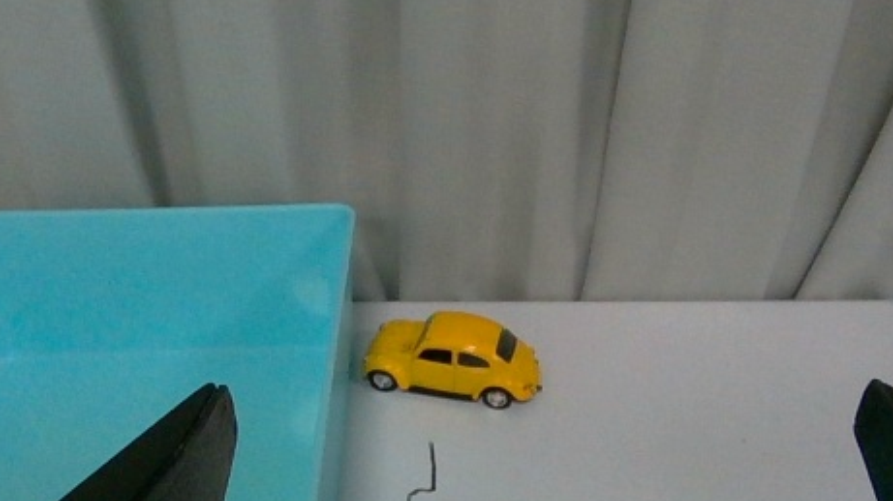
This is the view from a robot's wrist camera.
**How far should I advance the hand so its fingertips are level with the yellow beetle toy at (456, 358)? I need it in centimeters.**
26.9 centimeters ahead.

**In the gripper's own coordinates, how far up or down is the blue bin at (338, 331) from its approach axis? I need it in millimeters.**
For the arm to point straight at the blue bin at (338, 331), its up/down shift in the gripper frame is 154 millimeters down.

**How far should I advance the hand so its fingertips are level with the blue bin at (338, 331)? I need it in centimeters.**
21.2 centimeters ahead.

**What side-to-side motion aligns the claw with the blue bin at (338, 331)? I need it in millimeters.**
I'd say 67 millimeters left.

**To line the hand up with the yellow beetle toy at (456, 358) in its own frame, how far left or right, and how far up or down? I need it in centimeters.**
It's 1.3 centimeters left and 21.7 centimeters down in the gripper's frame.

